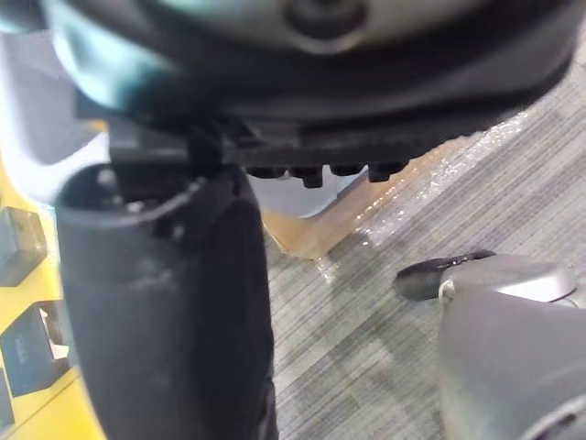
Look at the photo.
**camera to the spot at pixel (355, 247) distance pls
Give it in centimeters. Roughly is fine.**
~60 cm

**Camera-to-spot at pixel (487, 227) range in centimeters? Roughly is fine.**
~53 cm

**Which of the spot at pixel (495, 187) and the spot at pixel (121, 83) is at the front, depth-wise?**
the spot at pixel (121, 83)

